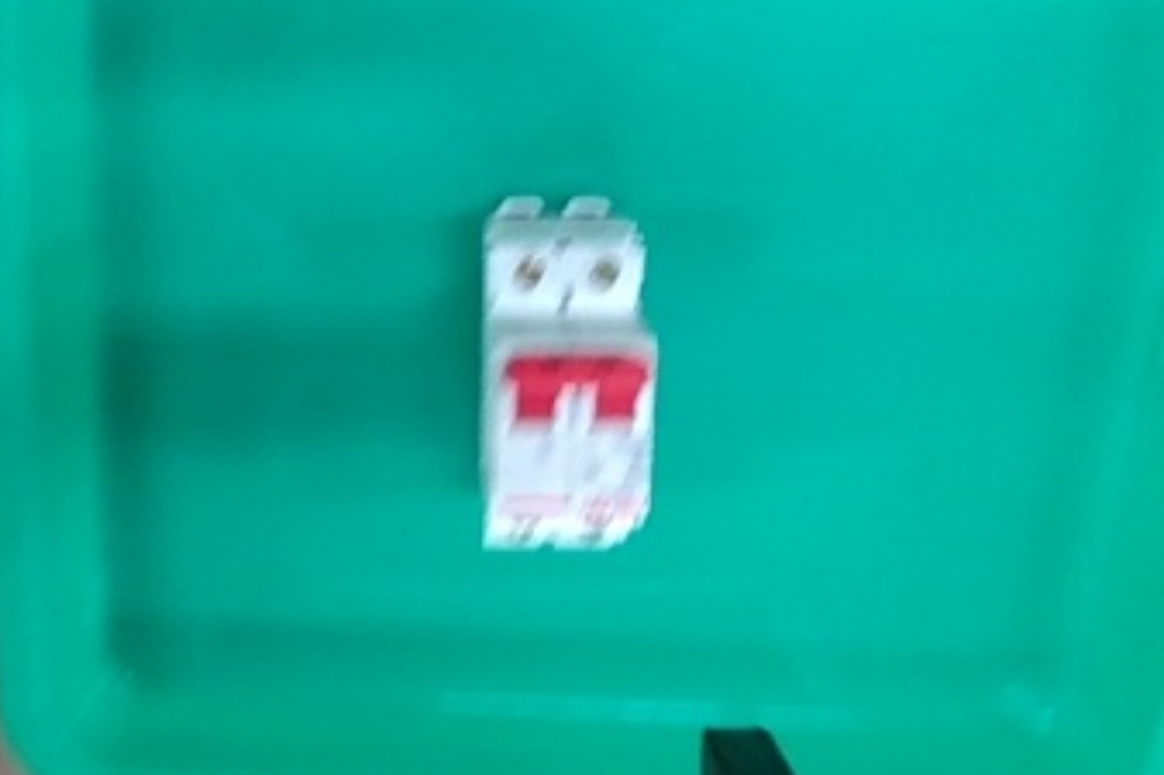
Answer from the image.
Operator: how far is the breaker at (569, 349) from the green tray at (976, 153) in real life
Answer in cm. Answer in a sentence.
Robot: I'd say 13 cm.
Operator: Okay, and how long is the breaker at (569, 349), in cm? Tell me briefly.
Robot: 8 cm.
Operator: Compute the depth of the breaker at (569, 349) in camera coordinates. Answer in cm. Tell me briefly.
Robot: 29 cm or so.
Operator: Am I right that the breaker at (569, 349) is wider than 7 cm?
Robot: No.
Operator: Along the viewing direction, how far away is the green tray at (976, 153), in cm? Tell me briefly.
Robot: 35 cm or so.
